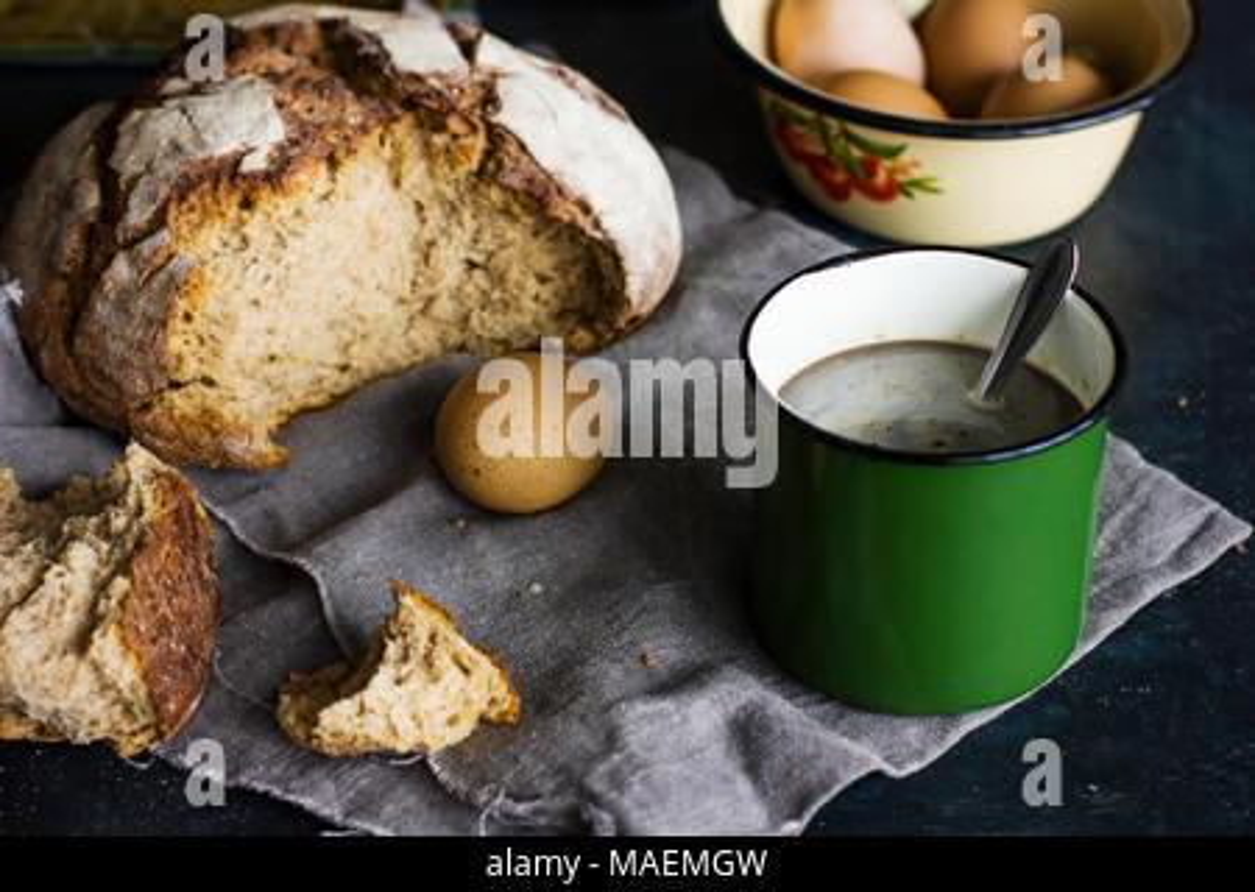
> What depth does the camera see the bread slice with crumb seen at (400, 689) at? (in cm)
56.7 cm
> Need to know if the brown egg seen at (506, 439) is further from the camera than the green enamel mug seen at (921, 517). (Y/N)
Y
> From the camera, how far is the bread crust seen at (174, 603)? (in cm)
59.5 cm
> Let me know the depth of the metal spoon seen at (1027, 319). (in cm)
57.5 cm
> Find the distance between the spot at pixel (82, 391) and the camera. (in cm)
66.4 cm
